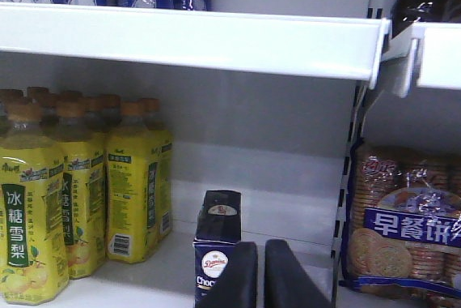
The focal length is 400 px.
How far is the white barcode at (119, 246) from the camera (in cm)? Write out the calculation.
Real span ≈ 2.7 cm
Edges: (119, 254), (121, 234)
Apparent span = √((121 − 119)² + (254 − 234)²) = 20 px
Depth = focal length × real span ÷ apparent span = 400 × 2.7 ÷ 20 = 54.0 cm
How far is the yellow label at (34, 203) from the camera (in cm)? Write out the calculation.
Real span ≈ 17.1 cm
Edges: (34, 148), (34, 304)
Apparent span = 304 − 148 = 156 px
Depth = focal length × real span ÷ apparent span = 400 × 17.1 ÷ 156 = 43.8 cm
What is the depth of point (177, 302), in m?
0.469
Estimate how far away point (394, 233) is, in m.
0.487
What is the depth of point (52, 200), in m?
0.435
